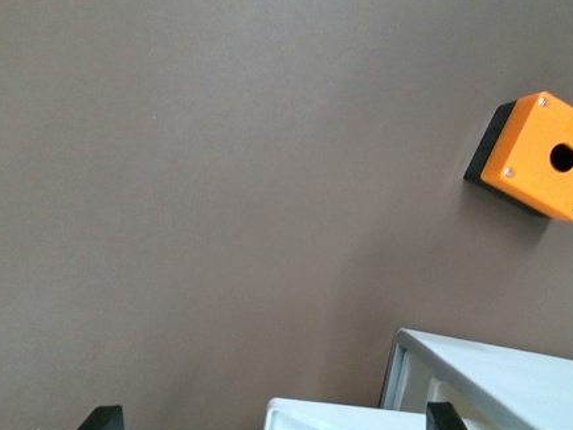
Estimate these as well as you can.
> Quick one: depth of the spot at column 283, row 4 (inches)?
16.0 inches
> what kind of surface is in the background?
it's a plain, smooth, brownish-grey surface.
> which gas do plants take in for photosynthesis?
carbon dioxide
> Depth reading at the spot at column 253, row 105 (inches)?
16.1 inches
> The spot at column 469, row 259 vs the orange box at pixel column 544, row 158: how much deeper into the scene is the first (inches)?
2.5 inches
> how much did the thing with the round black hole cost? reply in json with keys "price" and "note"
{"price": null, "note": "can't tell the price from a photo"}
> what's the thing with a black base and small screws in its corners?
an orange plastic box with a round hole
> How much distance separates the camera from the spot at column 353, row 143 (inches)?
16.5 inches
